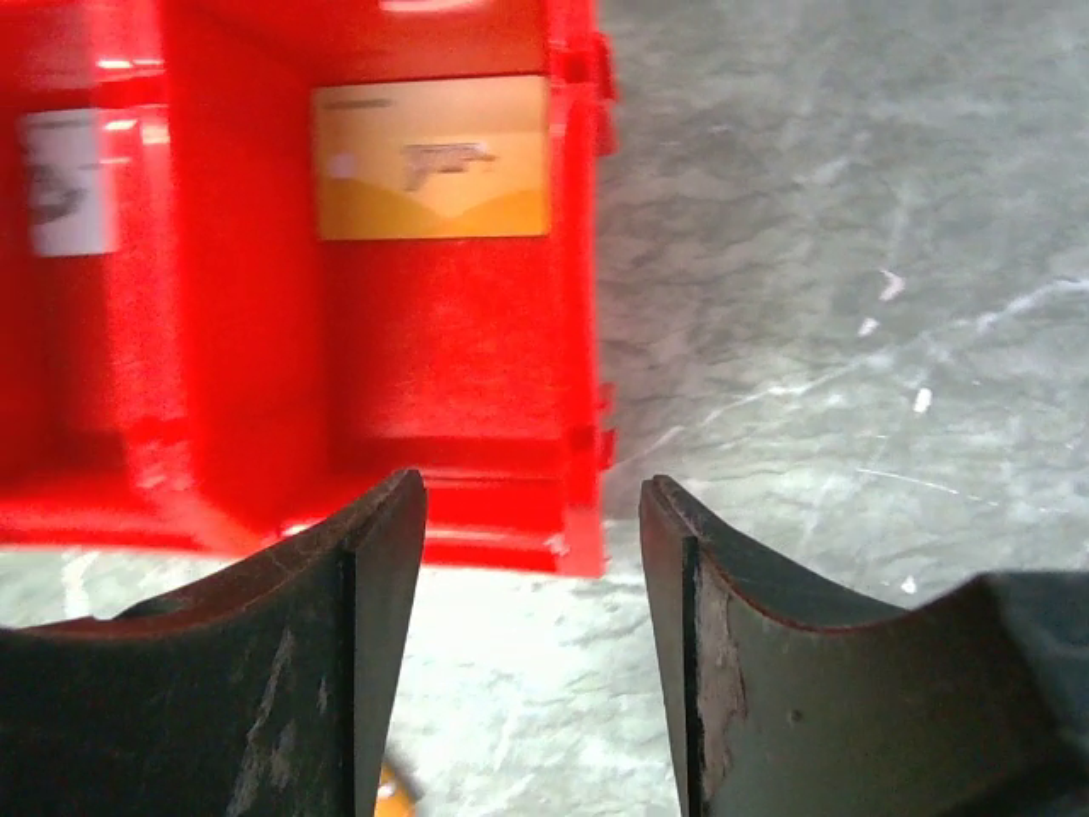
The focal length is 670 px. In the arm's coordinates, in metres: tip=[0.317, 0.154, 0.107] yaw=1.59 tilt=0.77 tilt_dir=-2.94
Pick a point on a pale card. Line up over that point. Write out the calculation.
Pale card: pixel (60, 181)
Going straight down, the gripper lands at: (565, 452)
Error right in the picture ≈ -0.208 m
Error up in the picture ≈ 0.087 m
Picture right, in the arm's axes = (cos(yaw), sin(yaw)) = (cos(1.59), sin(1.59)) = (-0.019, 1.000)
Picture up, in the arm's axes = (-sin(yaw), cos(yaw)) = (-1.000, -0.019)
Move = error right × picture right + error up × picture up = -0.208 × (-0.019, 1.000) + 0.087 × (-1.000, -0.019) = (-0.083, -0.210) m
Target = tip + move = (0.317, 0.154) + (-0.083, -0.210) = (0.234, -0.056) m
Distance to move = √((-0.083)² + (-0.210)²) = 0.226 m
Lined up already (within 0.02 m)? 0.226 ≥ 0.02, so no
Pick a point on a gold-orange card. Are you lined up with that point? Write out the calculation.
Gold-orange card: pixel (434, 159)
Going straight down, the gripper lands at: (565, 452)
Error right in the picture ≈ -0.058 m
Error up in the picture ≈ 0.091 m
Picture right, in the arm's axes = (cos(yaw), sin(yaw)) = (cos(1.59), sin(1.59)) = (-0.019, 1.000)
Picture up, in the arm's axes = (-sin(yaw), cos(yaw)) = (-1.000, -0.019)
Move = error right × picture right + error up × picture up = -0.058 × (-0.019, 1.000) + 0.091 × (-1.000, -0.019) = (-0.090, -0.060) m
Target = tip + move = (0.317, 0.154) + (-0.090, -0.060) = (0.227, 0.094) m
Distance to move = √((-0.090)² + (-0.060)²) = 0.108 m
Lined up (within 0.02 m)? 0.108 ≥ 0.02, so no
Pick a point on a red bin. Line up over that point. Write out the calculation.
Red bin: pixel (460, 359)
Going straight down, the gripper lands at: (565, 452)
Error right in the picture ≈ -0.050 m
Error up in the picture ≈ 0.019 m
Picture right, in the arm's axes = (cos(yaw), sin(yaw)) = (cos(1.59), sin(1.59)) = (-0.019, 1.000)
Picture up, in the arm's axes = (-sin(yaw), cos(yaw)) = (-1.000, -0.019)
Move = error right × picture right + error up × picture up = -0.050 × (-0.019, 1.000) + 0.019 × (-1.000, -0.019) = (-0.018, -0.050) m
Target = tip + move = (0.317, 0.154) + (-0.018, -0.050) = (0.299, 0.104) m
Distance to move = √((-0.018)² + (-0.050)²) = 0.053 m
Lined up already (within 0.02 m)? 0.053 ≥ 0.02, so no
